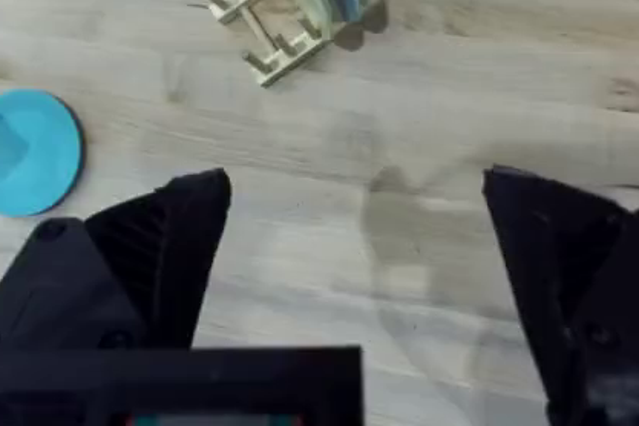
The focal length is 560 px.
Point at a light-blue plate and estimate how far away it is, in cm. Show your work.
Pixel: (25, 149)
Edges: (22, 89), (22, 215)
Size in pixels = 215 - 89 = 126 px
True size ≈ 11.5 cm
Depth = focal length × true size / size in pixels = 560 × 11.5 / 126 = 51.1 cm
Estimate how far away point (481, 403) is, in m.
0.447
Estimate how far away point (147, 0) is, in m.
0.507
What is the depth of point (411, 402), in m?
0.455
